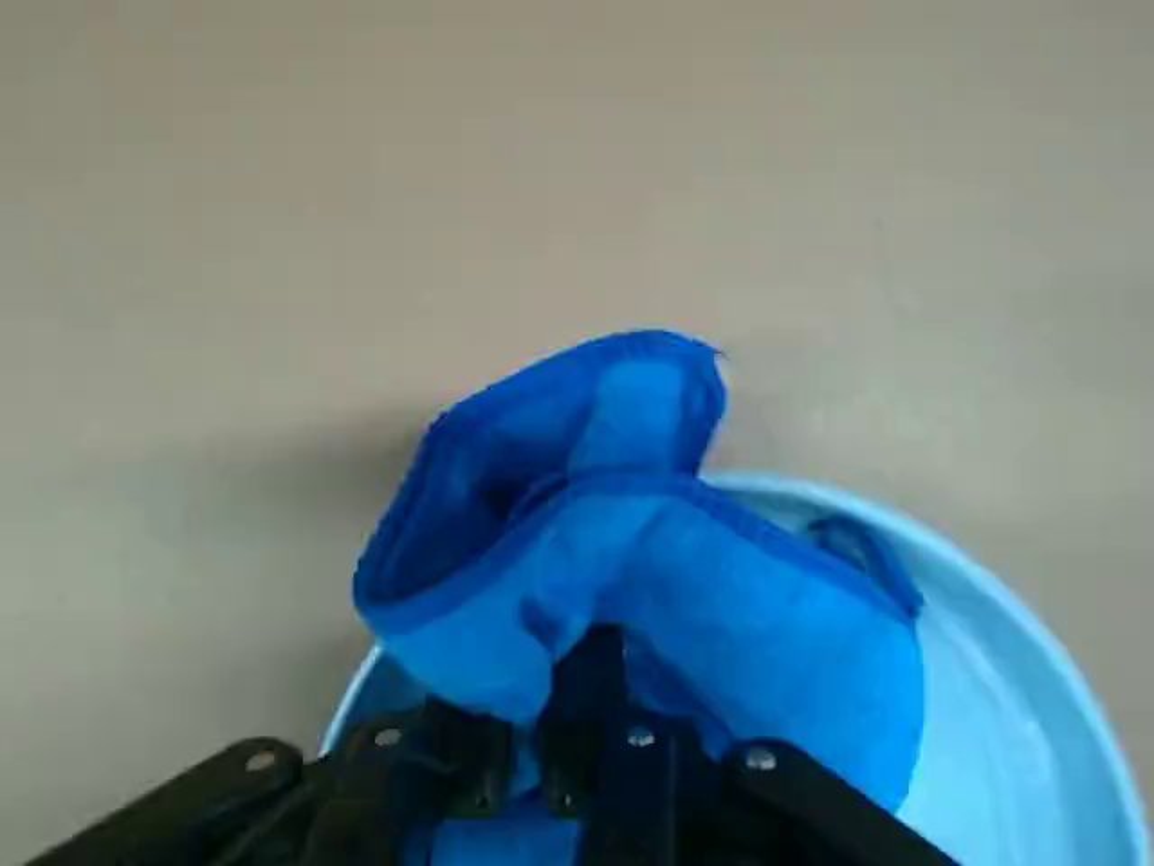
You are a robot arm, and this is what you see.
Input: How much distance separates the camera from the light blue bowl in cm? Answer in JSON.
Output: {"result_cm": 17.0}
